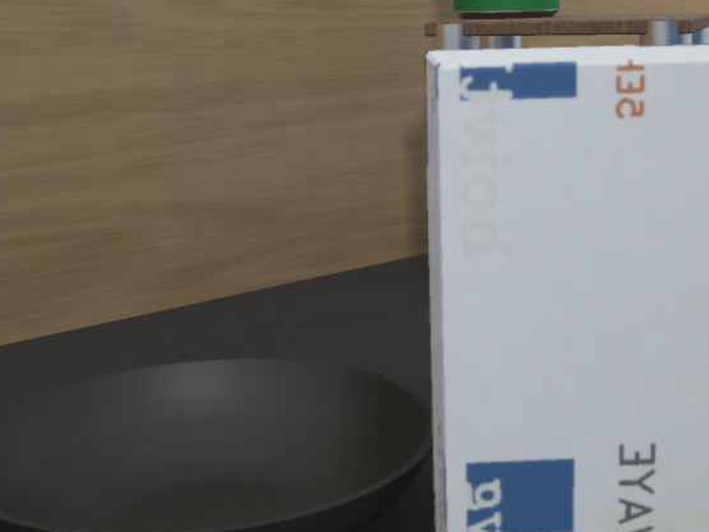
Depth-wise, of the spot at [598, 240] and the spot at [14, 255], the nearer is the spot at [598, 240].
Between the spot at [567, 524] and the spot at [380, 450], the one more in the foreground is the spot at [567, 524].
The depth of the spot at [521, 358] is 25.0 cm.
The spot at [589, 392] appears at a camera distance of 25.1 cm.
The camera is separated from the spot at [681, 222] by 24.3 cm.
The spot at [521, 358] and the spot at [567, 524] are 4.0 cm apart.
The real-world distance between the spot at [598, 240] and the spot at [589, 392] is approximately 3.4 cm.
